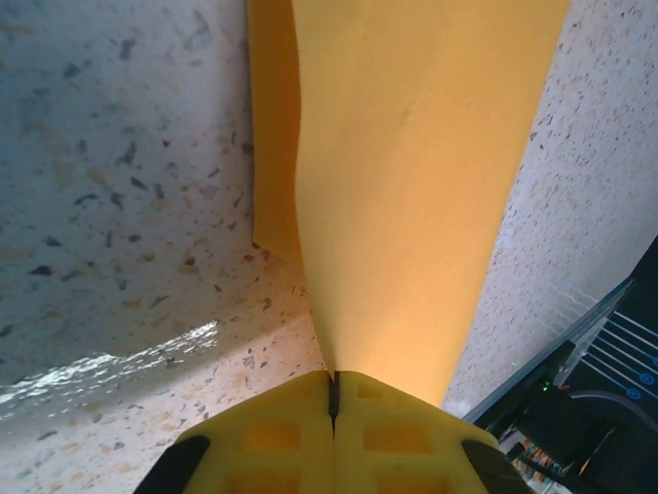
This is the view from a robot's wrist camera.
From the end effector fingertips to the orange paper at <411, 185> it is six centimetres.
